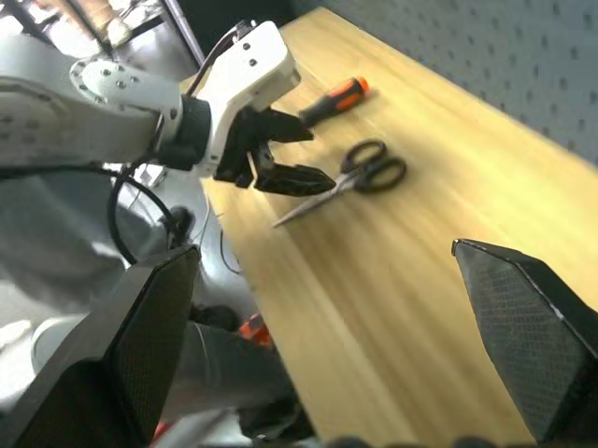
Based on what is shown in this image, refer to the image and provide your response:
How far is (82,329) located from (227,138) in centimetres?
21.4

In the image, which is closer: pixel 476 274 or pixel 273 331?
pixel 476 274

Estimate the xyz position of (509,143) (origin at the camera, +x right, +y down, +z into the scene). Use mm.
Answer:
(192, -71, 328)

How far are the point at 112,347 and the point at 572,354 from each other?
0.254 ft

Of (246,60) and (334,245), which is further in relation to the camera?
(334,245)

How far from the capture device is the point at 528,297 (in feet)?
0.24

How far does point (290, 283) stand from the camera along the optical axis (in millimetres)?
314

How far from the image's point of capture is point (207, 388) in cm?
42.5

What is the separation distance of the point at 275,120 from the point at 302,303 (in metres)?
0.15

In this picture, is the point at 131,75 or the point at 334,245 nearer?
the point at 131,75

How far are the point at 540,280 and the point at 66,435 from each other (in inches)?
3.45

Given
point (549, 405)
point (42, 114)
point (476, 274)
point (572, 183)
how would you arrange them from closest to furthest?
point (549, 405) → point (476, 274) → point (42, 114) → point (572, 183)

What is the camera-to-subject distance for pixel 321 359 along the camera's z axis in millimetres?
271

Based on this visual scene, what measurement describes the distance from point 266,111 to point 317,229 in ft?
0.37

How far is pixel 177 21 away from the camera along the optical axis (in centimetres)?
75.5

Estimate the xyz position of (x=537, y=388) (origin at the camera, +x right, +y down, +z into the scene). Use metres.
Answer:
(0.047, 0.032, 0.071)

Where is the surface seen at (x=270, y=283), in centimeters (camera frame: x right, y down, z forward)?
(-2.0, 5.3, 32.0)

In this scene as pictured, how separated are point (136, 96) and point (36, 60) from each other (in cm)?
5.4

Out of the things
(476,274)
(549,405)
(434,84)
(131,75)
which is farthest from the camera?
(434,84)

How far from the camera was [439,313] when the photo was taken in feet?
0.86

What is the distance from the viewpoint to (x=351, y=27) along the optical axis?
0.53 metres

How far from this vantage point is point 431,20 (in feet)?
1.23

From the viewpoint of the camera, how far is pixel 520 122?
1.099ft
